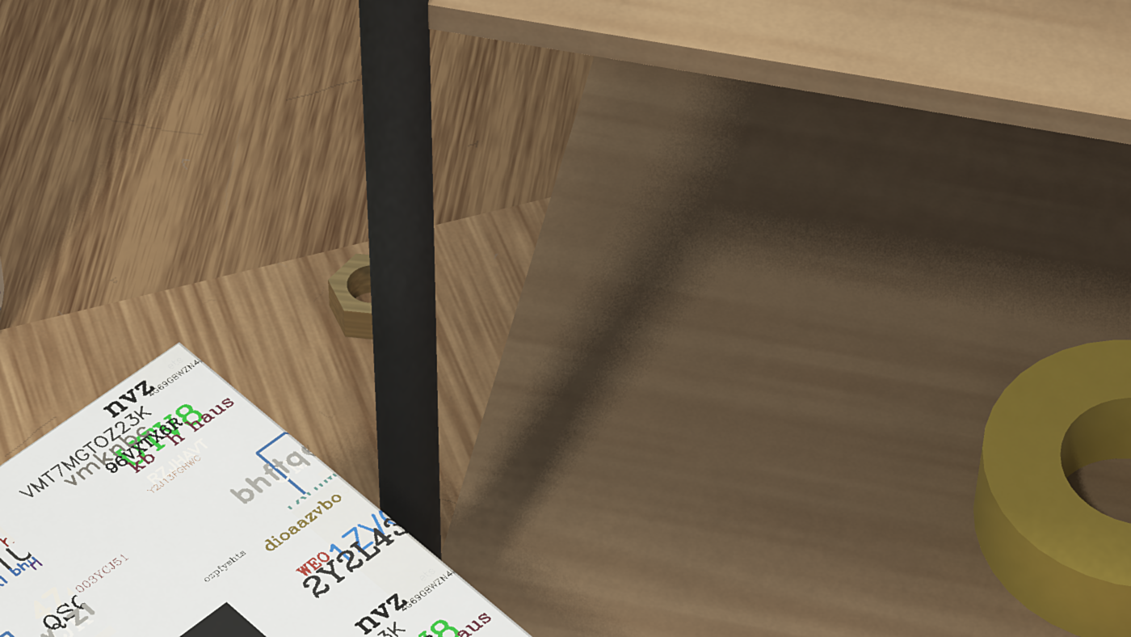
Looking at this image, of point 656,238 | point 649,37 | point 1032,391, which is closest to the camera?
point 649,37

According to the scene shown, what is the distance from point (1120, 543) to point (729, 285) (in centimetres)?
11.0

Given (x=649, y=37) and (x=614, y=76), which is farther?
(x=614, y=76)

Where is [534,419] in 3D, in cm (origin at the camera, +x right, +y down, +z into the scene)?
(-0.6, 2.0, 75.2)

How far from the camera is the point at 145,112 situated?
32.21 inches

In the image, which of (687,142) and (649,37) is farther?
(687,142)

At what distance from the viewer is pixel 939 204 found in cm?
79.2

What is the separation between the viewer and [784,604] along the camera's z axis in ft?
2.367

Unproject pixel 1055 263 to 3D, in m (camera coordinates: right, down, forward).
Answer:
(0.103, -0.012, 0.781)

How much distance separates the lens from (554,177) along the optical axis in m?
0.807

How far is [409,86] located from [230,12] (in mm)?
253

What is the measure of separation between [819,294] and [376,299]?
0.164m

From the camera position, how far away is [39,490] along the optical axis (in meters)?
0.619

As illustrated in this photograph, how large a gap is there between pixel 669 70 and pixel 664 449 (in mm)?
108

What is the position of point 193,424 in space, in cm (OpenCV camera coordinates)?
(-6.3, 1.8, 62.9)

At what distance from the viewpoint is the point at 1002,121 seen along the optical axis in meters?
0.577

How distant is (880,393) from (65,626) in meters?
0.217

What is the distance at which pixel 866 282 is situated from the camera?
777mm

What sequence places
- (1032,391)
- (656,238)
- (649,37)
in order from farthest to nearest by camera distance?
(656,238)
(1032,391)
(649,37)

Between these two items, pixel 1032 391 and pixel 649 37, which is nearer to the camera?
pixel 649 37

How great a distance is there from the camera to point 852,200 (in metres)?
0.793

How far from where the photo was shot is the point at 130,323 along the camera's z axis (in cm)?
77.4

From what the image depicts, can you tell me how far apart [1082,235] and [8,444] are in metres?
0.230
